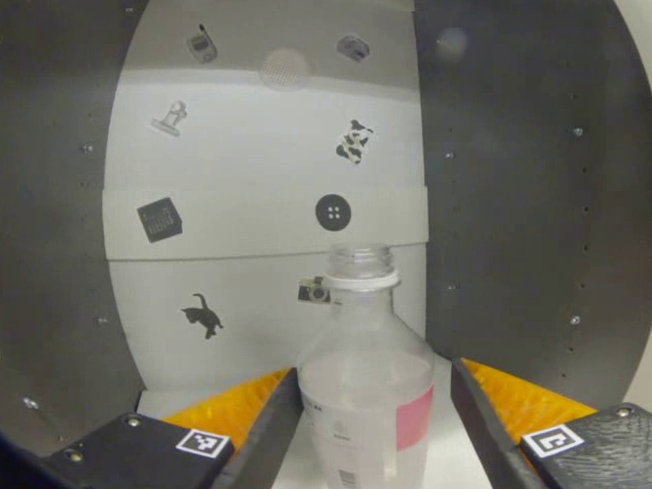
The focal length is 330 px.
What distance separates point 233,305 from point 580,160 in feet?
1.160

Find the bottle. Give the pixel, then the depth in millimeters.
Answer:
(365, 402), 123 millimeters

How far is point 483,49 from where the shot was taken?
25.1cm

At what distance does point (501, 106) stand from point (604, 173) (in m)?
0.131

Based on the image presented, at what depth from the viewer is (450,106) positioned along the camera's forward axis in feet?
1.047

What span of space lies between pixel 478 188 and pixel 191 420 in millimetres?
320

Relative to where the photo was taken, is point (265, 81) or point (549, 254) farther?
point (265, 81)

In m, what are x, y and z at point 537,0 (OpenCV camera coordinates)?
(0.181, -0.246, 0.164)

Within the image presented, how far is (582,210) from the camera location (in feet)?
0.619

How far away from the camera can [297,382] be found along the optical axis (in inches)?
6.06

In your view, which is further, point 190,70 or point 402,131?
point 402,131

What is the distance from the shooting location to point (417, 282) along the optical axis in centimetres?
39.8

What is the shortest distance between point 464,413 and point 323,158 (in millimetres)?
304

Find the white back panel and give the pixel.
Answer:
(265, 137)

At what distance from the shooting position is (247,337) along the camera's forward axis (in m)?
0.338

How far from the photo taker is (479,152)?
0.290m

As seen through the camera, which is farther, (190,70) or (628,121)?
(190,70)

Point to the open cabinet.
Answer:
(31,169)

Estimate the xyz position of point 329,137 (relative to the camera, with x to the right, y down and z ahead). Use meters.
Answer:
(0.001, -0.134, 0.344)

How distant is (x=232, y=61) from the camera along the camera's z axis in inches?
11.78
